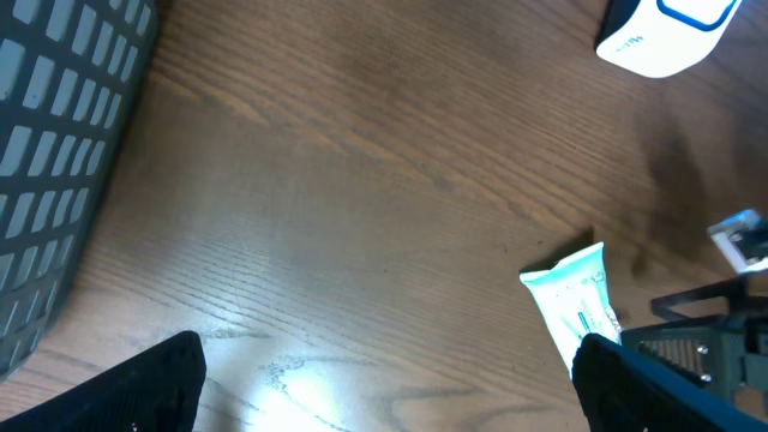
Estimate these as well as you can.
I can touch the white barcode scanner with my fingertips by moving 25.1 centimetres to the right, 6.6 centimetres up and 31.9 centimetres forward.
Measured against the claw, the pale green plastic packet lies right.
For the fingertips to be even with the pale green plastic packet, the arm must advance 25.0 centimetres.
